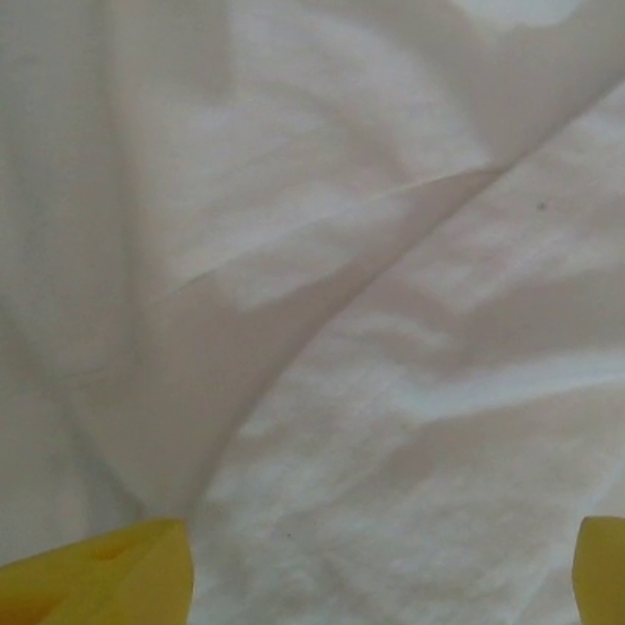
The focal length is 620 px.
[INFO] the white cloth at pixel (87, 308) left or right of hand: left
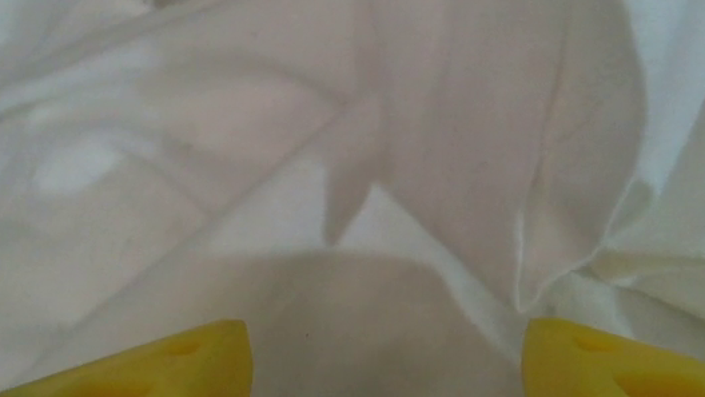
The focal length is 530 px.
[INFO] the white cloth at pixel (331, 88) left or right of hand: left
